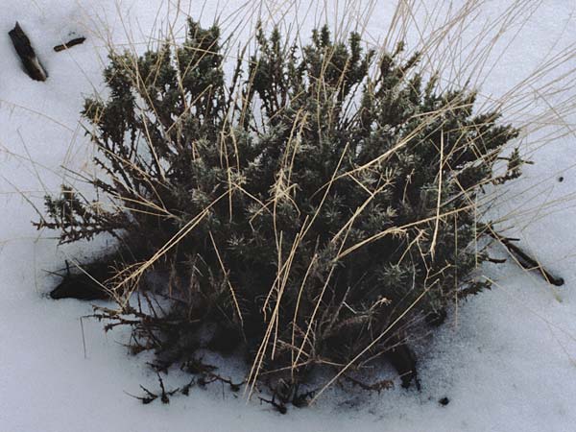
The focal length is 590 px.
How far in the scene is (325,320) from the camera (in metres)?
1.84

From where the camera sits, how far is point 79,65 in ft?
9.18

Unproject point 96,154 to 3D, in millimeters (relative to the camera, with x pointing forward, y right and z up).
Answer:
(2484, -810, 262)

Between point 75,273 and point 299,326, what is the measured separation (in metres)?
0.92

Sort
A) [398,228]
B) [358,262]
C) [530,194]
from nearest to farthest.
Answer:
[398,228] → [358,262] → [530,194]

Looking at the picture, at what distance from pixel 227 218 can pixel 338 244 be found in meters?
0.37

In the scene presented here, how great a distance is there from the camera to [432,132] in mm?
1960

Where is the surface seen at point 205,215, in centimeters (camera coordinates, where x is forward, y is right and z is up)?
(181, -25, 0)

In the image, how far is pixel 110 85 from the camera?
209cm

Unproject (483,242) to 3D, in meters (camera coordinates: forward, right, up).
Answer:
(2.36, 0.79, -0.11)

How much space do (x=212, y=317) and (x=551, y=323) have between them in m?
1.23

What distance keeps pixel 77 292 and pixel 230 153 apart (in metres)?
0.82

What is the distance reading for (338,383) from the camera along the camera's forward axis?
79.2 inches

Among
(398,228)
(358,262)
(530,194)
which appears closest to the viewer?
(398,228)

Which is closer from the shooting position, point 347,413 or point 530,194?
point 347,413

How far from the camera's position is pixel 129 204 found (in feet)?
6.71

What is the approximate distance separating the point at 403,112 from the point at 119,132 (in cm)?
101

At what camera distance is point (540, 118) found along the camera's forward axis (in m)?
2.43

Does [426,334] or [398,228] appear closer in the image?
[398,228]

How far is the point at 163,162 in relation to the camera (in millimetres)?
2418

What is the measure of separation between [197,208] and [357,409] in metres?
0.87

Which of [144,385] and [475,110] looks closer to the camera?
[144,385]

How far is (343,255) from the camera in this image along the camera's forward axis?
171cm
